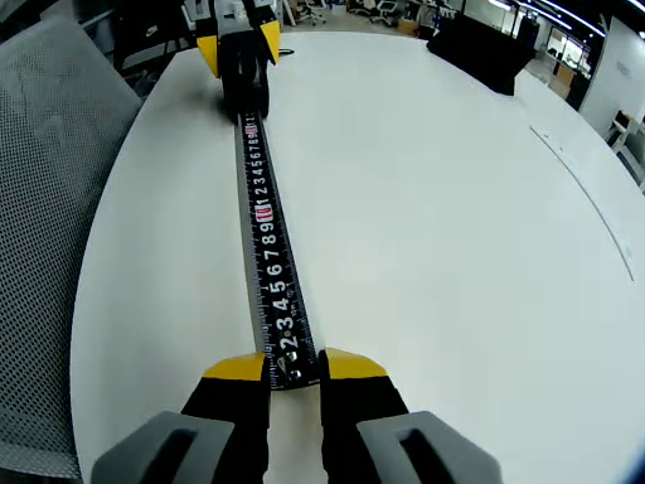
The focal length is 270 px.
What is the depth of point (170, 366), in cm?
12.1
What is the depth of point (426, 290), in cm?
14.2
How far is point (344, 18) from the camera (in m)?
3.782
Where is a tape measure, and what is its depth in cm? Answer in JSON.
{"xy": [275, 295], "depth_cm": 13.1}
